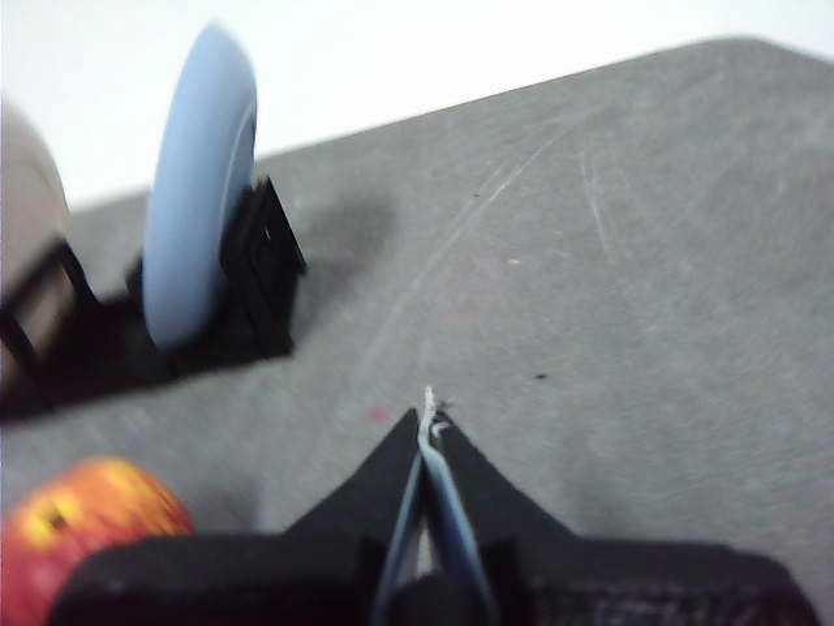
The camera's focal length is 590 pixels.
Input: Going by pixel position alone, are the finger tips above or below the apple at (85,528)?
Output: above
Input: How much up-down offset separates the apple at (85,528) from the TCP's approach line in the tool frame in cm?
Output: 8.0 cm down
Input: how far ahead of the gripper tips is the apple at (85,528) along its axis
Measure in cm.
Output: 5.7 cm
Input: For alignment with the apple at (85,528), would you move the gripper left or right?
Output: left
